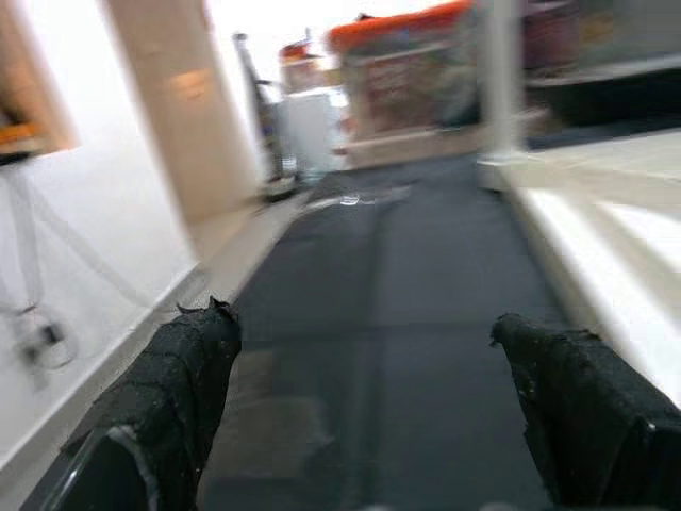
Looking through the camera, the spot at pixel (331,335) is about 333 millimeters away.
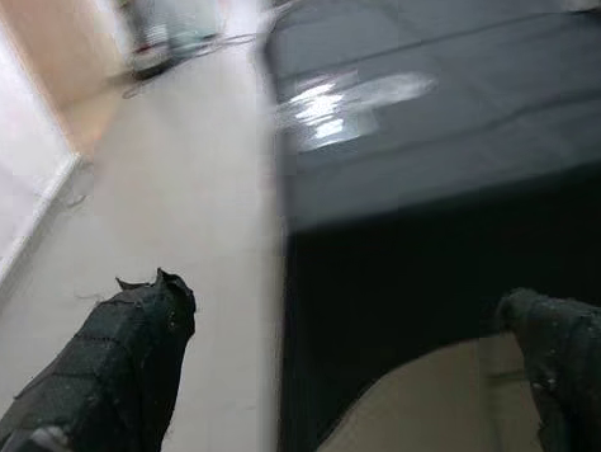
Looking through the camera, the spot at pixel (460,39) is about 475 millimeters away.
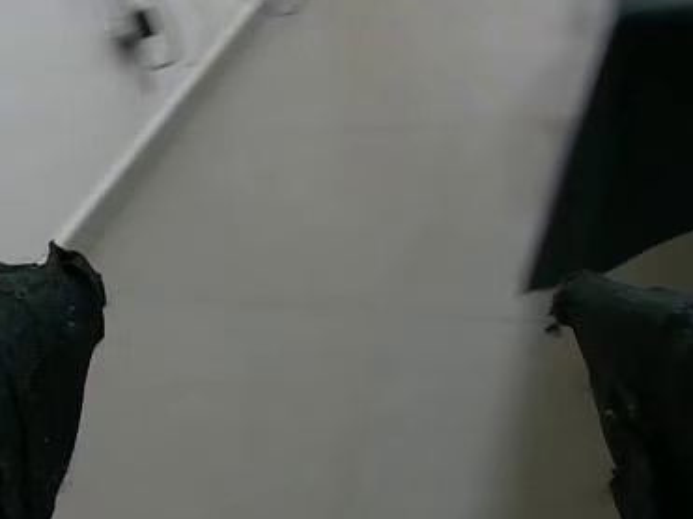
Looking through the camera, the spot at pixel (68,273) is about 92 millimeters away.
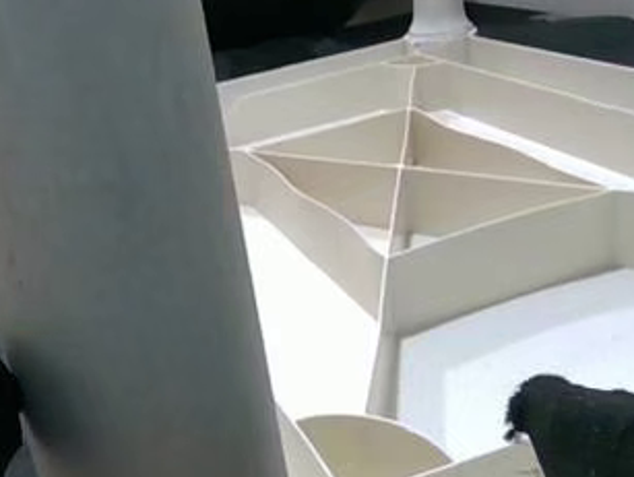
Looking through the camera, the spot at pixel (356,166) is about 431 millimeters away.
